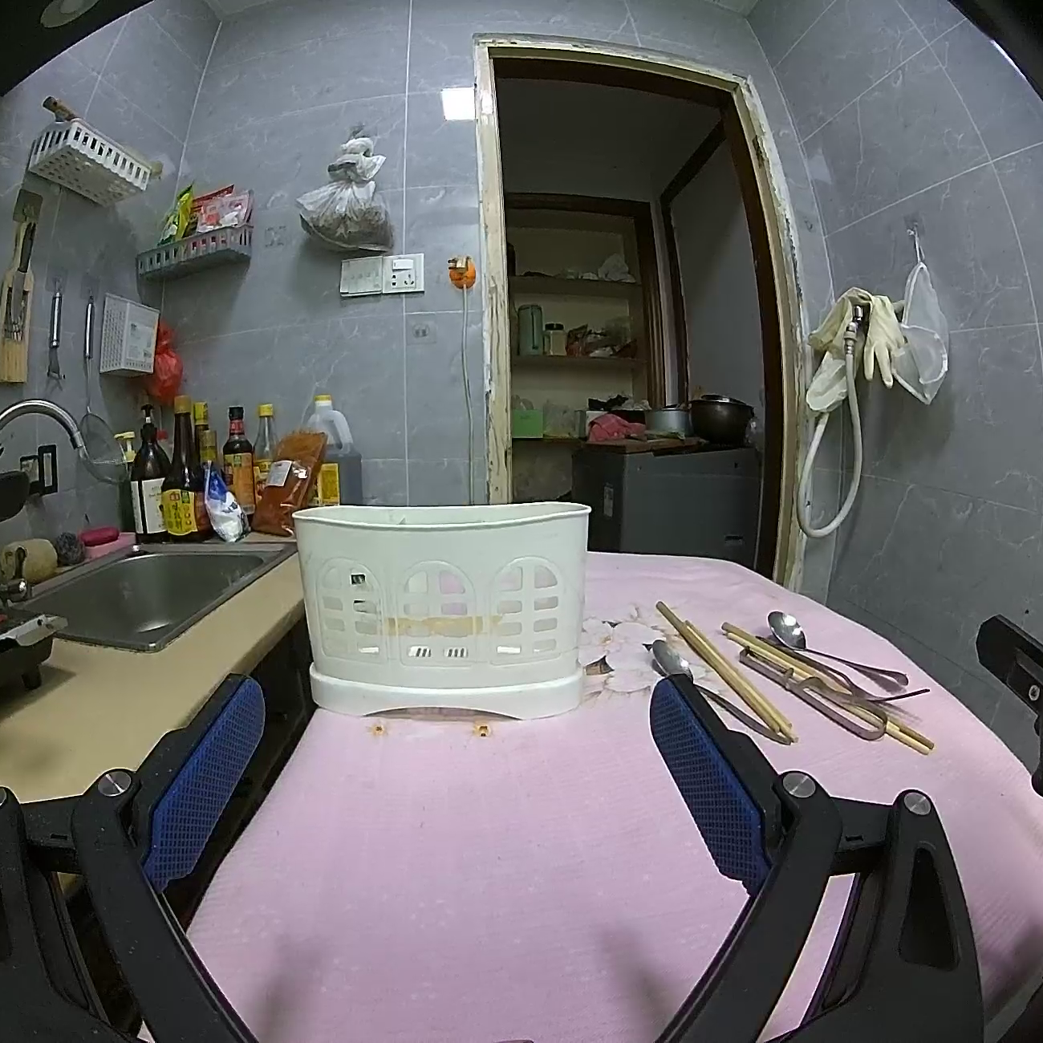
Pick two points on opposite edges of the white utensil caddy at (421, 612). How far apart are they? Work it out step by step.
Real size ≈ 17.6 cm
Edges: (307, 614), (583, 610)
Size in pixels = √((583 - 307)² + (614 - 610)²) = 276 px
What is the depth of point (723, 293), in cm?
143.3
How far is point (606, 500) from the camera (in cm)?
143.1
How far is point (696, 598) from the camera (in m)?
0.494
